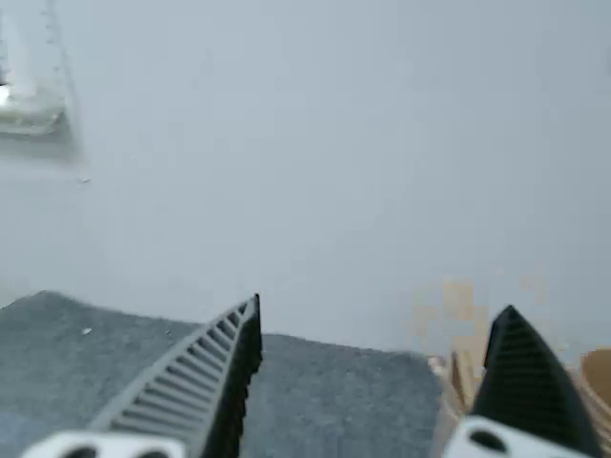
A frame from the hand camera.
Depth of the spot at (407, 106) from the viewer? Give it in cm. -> Estimated at 38.8 cm.
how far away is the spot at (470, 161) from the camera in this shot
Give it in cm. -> It's about 40.5 cm away.
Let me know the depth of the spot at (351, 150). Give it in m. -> Close to 0.419 m.
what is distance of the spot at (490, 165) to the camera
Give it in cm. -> Close to 40.4 cm.
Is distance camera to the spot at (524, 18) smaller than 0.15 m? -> Nope
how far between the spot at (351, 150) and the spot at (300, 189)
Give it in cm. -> Looks like 6.8 cm.
